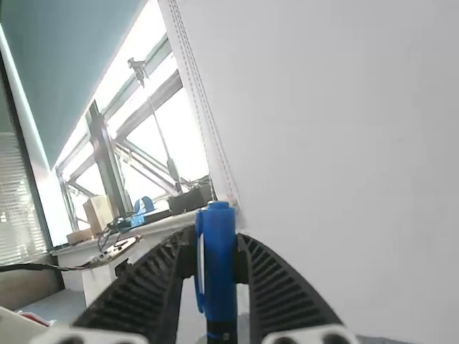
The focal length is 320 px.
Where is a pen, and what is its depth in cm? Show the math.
Position in the image: (216, 272)
Edges: (197, 272), (234, 272)
Size in the image = 234 − 197 = 37 px
Actual size ≈ 1.4 cm
Distance = focal length × actual size / size in the image = 320 × 1.4 / 37 = 12.1 cm
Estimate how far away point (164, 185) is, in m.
1.094
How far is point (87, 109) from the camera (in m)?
1.281
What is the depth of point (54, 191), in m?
1.938
